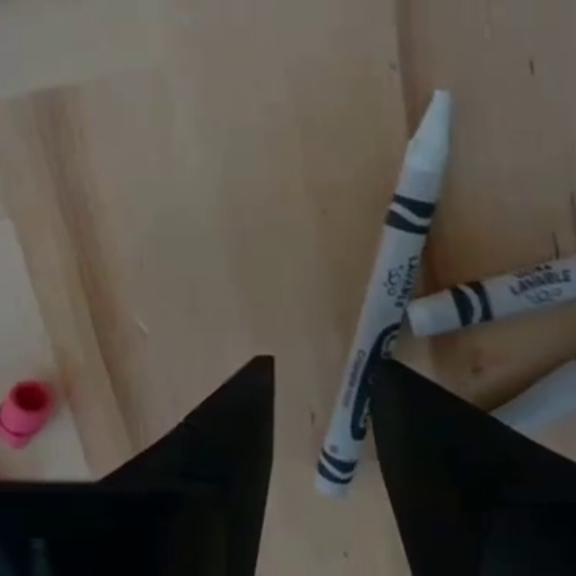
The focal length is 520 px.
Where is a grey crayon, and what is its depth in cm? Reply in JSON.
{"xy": [386, 288], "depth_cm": 11.0}
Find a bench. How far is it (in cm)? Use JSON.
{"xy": [165, 191], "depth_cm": 11.5}
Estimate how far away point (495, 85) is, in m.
0.100
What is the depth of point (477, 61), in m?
0.099
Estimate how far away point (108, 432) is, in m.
0.135
